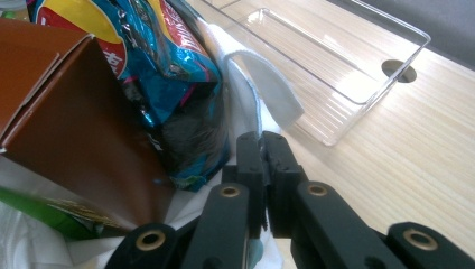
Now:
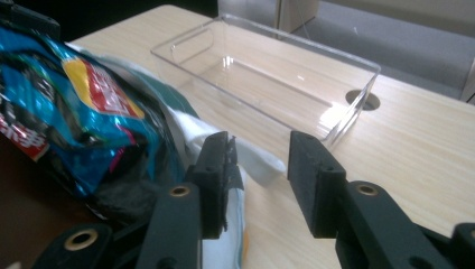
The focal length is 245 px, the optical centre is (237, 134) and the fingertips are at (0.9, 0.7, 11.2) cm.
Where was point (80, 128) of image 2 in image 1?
[169, 57]
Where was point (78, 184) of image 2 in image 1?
[151, 113]
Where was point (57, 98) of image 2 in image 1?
[152, 25]
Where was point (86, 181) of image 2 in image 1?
[159, 111]
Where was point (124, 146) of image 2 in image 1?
[200, 81]
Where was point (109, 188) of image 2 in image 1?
[177, 121]
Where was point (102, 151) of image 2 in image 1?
[179, 84]
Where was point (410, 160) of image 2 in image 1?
[436, 136]
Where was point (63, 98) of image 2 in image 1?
[155, 26]
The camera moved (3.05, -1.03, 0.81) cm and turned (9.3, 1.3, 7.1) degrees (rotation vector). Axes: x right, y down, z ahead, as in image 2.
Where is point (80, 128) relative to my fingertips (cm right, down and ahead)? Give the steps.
Match in image 1: (169, 57)
Lens distortion: small
Without the rotation = (169, 57) rotated by (-9.3, -1.3, -7.1) degrees = (159, 107)
Parallax in x = 159 − 80 = 79 px
Pixels from centre = 159 − 237 = -78 px
Depth = (focal length × move right − pixels from centre × move ahead) ÷ parallax = (245 × 3.05 − (-78) × 0.81) ÷ 79 = (747.25 − (-63.18)) ÷ 79 = 810.43 ÷ 79 = 10.3 cm
Right of the camera = (x − centre x) × depth ÷ focal length = (80 − 237) × 10.3 ÷ 245 = -6.6 cm
Down from the camera = (y − centre y) × depth ÷ focal length = (128 − 134) × 10.3 ÷ 245 = -0.3 cm
Offset = (right, down, depth) − fingertips = (-6.6, -0.3, 10.3) − (0.9, 0.7, 11.2) = (-7.5, -1.0, -0.9) cm
Between the fingers? no
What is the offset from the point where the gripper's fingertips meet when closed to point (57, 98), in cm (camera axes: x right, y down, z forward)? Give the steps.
Match in image 1: (152, 25)
Lens distortion: small
Without the rotation = (152, 25) rotated by (-9.3, -1.3, -7.1) degrees = (140, 80)
Parallax in x = 140 − 57 = 83 px
Pixels from centre = 140 − 237 = -97 px
Depth = (focal length × move right − pixels from centre × move ahead) ÷ parallax = (245 × 3.05 − (-97) × 0.81) ÷ 83 = (747.25 − (-78.57)) ÷ 83 = 825.82 ÷ 83 = 9.9 cm
Right of the camera = (x − centre x) × depth ÷ focal length = (57 − 237) × 9.9 ÷ 245 = -7.3 cm
Down from the camera = (y − centre y) × depth ÷ focal length = (98 − 134) × 9.9 ÷ 245 = -1.5 cm
Offset = (right, down, depth) − fingertips = (-7.3, -1.5, 9.9) − (0.9, 0.7, 11.2) = (-8.2, -2.2, -1.3) cm
Between the fingers? no
